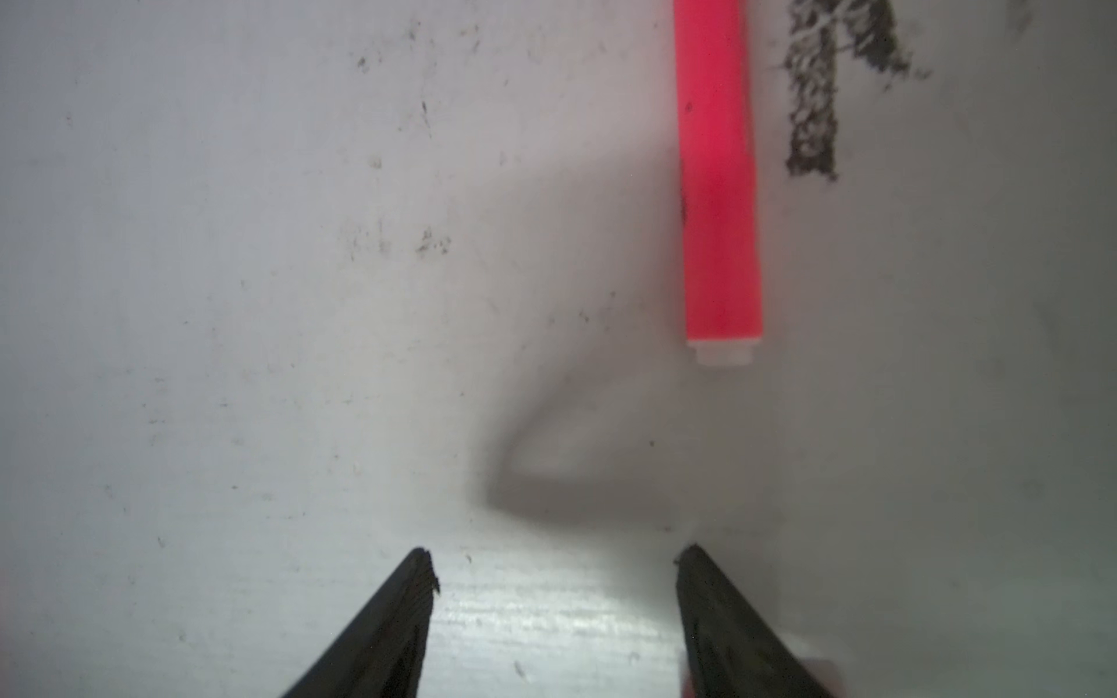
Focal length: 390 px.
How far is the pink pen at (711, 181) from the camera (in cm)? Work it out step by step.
Physical size ≈ 1.5 cm
Opposite edges: (681, 183), (756, 180)
Apparent size = √((756 - 681)² + (183 - 180)²) = 75 px
Distance from the camera = focal length · physical size / apparent size = 390 · 1.5 / 75 = 7.8 cm
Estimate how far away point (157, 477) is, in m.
0.145
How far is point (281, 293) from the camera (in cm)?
12.6
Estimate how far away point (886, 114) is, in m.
0.084
